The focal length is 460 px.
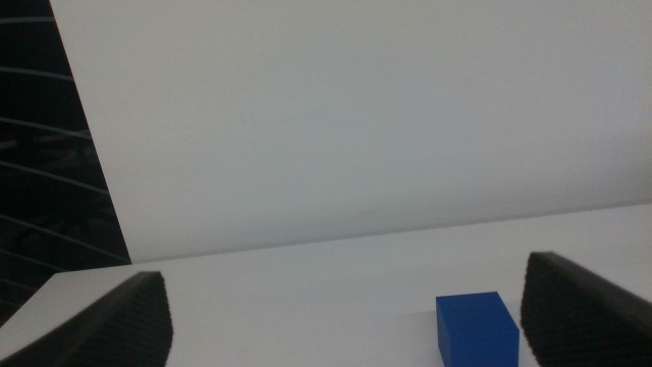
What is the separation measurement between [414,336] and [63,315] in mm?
387

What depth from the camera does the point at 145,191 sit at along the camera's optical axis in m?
0.621

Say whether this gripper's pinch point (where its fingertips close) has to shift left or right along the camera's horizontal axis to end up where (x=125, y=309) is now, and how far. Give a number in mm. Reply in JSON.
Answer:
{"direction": "left", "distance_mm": 47}

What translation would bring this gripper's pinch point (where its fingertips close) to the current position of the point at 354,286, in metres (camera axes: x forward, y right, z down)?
(0.381, 0.021, 0.081)

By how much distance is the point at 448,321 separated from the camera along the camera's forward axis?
34.5 centimetres

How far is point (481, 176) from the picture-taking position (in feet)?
2.073

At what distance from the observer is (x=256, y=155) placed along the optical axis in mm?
610

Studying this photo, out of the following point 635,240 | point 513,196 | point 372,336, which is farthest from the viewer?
point 513,196

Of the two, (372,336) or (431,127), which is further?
(431,127)

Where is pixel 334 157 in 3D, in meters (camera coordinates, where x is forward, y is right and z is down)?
(0.615, 0.005, -0.038)

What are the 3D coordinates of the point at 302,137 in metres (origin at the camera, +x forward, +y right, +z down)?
(0.603, -0.038, -0.064)

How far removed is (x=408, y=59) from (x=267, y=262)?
0.306 metres

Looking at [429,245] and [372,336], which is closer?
[372,336]

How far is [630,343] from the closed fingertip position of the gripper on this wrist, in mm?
62

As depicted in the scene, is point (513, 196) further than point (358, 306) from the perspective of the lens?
Yes

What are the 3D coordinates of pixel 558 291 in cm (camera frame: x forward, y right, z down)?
(10.0, 4.9, 2.3)

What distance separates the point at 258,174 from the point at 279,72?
0.138 meters

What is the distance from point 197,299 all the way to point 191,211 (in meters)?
0.155

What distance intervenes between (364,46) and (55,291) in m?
0.486

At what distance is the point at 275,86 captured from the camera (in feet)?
1.897

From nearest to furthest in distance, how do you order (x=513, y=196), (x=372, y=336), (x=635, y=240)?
(x=372, y=336)
(x=635, y=240)
(x=513, y=196)

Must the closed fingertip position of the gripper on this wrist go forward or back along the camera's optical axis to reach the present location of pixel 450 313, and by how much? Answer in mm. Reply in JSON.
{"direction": "forward", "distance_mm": 236}

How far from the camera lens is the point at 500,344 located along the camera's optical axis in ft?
1.087

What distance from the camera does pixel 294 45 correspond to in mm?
561

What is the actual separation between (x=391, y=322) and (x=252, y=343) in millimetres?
133

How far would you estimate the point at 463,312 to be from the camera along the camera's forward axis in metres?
0.352

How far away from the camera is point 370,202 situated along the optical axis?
25.17 inches
